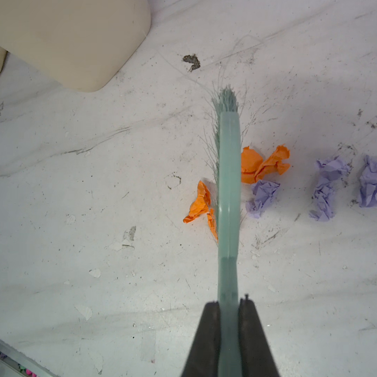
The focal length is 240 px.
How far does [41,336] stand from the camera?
36.3cm

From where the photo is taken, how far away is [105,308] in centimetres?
33.3

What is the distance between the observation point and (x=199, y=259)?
0.296 metres

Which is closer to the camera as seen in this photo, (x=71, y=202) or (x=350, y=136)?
(x=350, y=136)

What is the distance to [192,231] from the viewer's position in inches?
12.02

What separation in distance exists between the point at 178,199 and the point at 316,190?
0.562 feet

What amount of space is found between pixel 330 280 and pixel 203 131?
229 mm

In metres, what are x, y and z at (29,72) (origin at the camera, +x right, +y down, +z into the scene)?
(-0.277, -0.196, 0.467)

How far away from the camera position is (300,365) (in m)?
0.237

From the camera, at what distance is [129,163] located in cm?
35.8

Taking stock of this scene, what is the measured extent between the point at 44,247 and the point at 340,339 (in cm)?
40.2

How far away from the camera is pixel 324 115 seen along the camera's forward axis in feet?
0.868

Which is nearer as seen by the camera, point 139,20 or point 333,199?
point 333,199

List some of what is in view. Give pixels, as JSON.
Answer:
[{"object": "green brush", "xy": [228, 178]}]

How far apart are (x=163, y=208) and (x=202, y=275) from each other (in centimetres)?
9.5

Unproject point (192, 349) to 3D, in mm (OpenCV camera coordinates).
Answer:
(2, 44, 72)

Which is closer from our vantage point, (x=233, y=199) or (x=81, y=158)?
(x=233, y=199)

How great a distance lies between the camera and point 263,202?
26.4 centimetres
